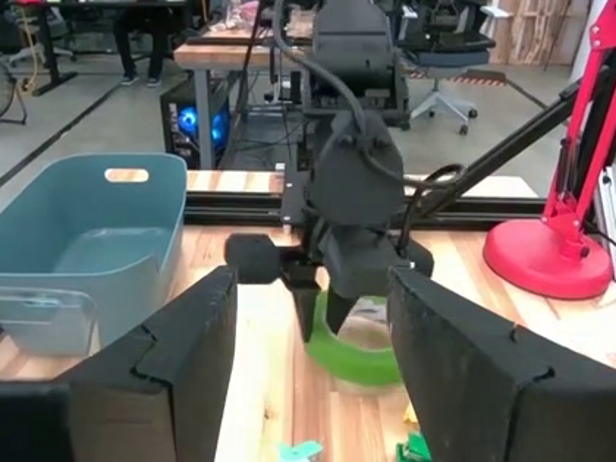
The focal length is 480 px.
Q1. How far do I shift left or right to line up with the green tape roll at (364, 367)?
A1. 2.9 in right.

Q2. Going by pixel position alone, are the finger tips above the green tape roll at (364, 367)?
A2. Yep.

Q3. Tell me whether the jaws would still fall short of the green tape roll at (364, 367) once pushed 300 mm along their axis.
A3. Nope.

